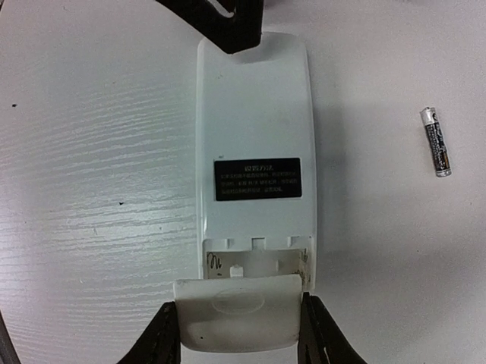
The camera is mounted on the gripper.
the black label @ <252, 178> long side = 37 mm
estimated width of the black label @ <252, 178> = 17 mm
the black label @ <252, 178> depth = 110 mm
